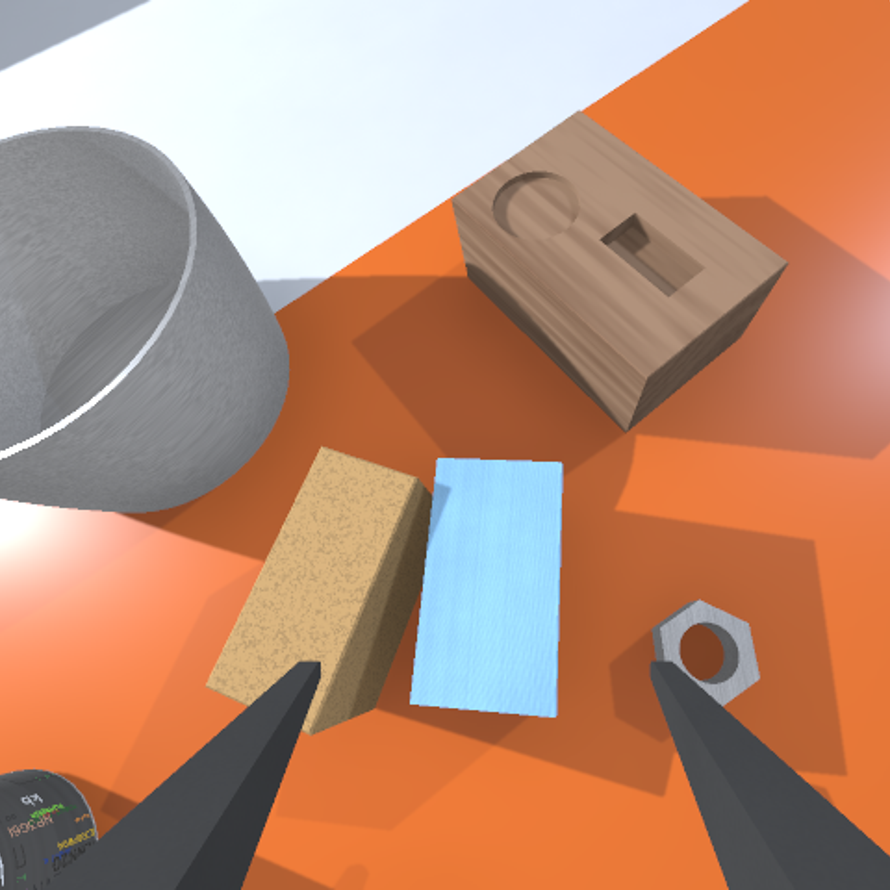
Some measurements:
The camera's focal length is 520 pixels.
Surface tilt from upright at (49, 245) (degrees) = 5°
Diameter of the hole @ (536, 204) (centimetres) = 3.7 centimetres
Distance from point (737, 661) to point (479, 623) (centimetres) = 9.9 centimetres
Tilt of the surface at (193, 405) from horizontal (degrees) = 86°
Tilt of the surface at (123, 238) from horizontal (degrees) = 83°
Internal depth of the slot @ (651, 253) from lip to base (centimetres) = 0.8 centimetres
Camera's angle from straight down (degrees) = 23°
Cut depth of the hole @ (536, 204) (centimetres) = 0.3 centimetres
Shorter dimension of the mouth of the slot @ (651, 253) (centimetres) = 2.0 centimetres
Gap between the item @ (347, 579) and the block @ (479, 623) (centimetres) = 0.5 centimetres
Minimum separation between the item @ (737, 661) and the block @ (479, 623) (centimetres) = 3.8 centimetres
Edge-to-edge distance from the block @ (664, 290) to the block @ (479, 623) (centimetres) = 4.5 centimetres
